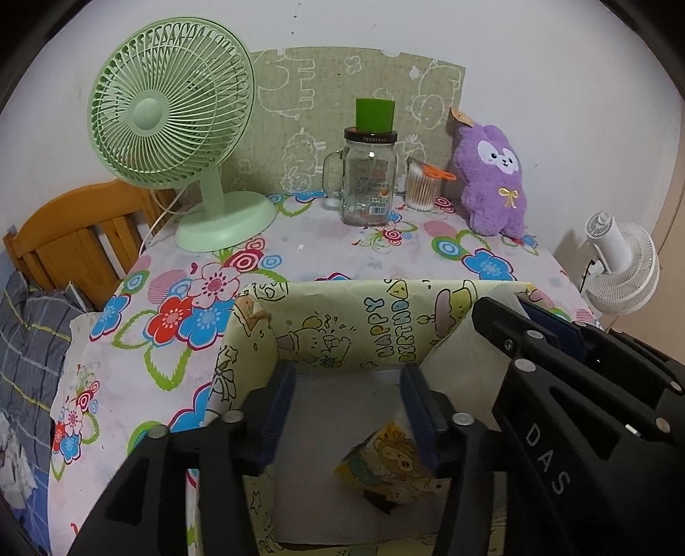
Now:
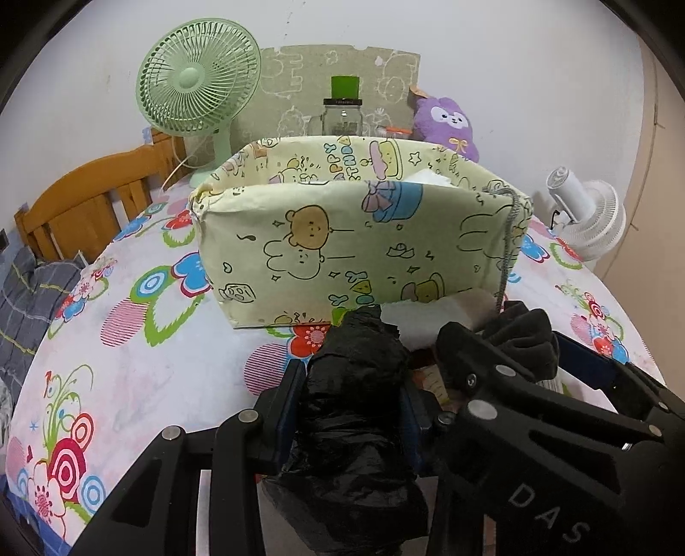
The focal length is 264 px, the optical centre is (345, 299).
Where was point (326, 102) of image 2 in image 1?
[348, 135]
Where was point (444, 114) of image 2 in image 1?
[493, 153]
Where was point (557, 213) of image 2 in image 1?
[592, 263]
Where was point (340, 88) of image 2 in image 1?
[368, 116]
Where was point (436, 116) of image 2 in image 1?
[484, 155]
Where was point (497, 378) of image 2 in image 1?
on the gripper
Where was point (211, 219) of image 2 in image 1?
out of view
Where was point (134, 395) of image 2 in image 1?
out of view
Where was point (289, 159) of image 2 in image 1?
[304, 318]
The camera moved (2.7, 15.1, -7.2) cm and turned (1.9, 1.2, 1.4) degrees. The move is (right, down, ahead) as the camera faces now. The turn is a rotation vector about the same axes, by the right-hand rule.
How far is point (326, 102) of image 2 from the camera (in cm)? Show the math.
In image 1: (348, 135)
Lens distortion: too large to triangulate
Depth by eye ≈ 37.4 cm
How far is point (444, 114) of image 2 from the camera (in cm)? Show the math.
In image 1: (493, 153)
Lens distortion: too large to triangulate
Depth by eye ≈ 42.8 cm
